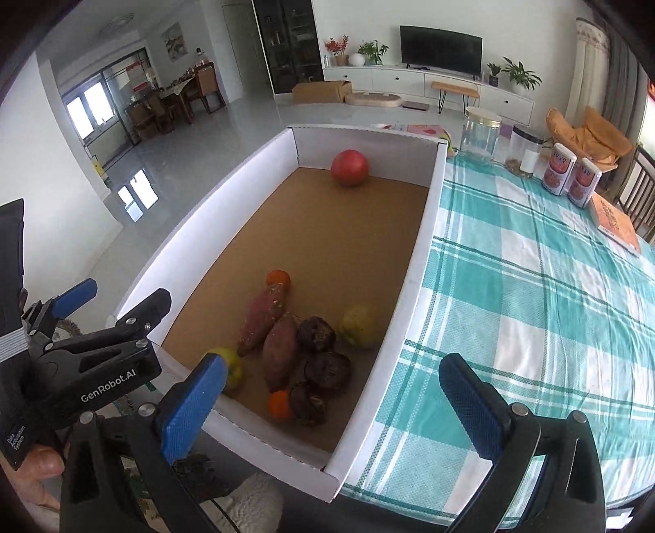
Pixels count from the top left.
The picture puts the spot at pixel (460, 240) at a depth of 350 mm.
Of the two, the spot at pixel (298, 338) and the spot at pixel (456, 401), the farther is the spot at pixel (298, 338).
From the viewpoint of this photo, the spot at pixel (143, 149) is 2890 mm away.
